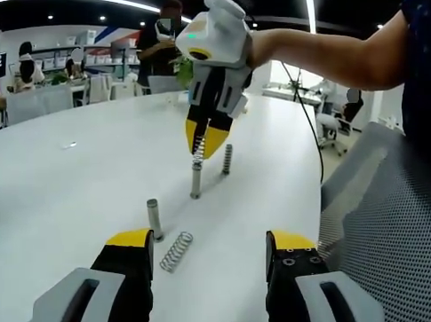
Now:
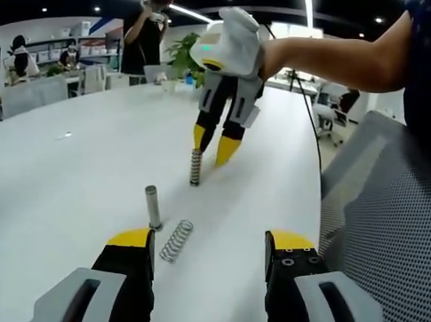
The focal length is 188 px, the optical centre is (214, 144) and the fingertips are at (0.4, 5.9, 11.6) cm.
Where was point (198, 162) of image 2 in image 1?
[198, 172]
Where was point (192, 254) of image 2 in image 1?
[192, 264]
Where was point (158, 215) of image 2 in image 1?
[159, 226]
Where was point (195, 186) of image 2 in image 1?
[196, 199]
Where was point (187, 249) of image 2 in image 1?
[186, 260]
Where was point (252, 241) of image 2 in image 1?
[251, 250]
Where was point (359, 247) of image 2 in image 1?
[358, 257]
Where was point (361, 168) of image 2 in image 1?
[362, 178]
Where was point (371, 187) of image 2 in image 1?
[371, 197]
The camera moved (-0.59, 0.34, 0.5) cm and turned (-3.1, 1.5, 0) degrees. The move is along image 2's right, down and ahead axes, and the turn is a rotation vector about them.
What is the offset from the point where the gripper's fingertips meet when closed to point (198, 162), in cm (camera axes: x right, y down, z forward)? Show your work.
Same point in image 1: (198, 172)
Lens distortion: small
With the camera's turn undone = (198, 172) rotated by (3.1, -1.5, 0) degrees = (193, 162)
Disparity in x = 193 - 198 = -5 px, too small to triangulate
Depth ~ 25.9 cm
Right of the camera = (x - centre x) * depth / focal length = (198 - 214) * 25.9 / 188 = -2.2 cm
Down from the camera = (y - centre y) * depth / focal length = (162 - 144) * 25.9 / 188 = 2.5 cm
From the fingertips = (right, down, depth) - fingertips = (-2.2, 2.5, 25.9) - (0.4, 5.9, 11.6) = (-2.6, -3.4, 14.3) cm
Between the fingers? no
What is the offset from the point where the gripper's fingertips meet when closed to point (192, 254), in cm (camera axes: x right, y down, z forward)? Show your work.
Same point in image 1: (192, 264)
Lens distortion: too large to triangulate
Depth ~ 16.8 cm
Right of the camera ~ -2.2 cm
Down from the camera ~ 11.2 cm
From the fingertips = (right, down, depth) - fingertips = (-2.2, 11.2, 16.8) - (0.4, 5.9, 11.6) = (-2.6, 5.3, 5.2) cm
Between the fingers? no
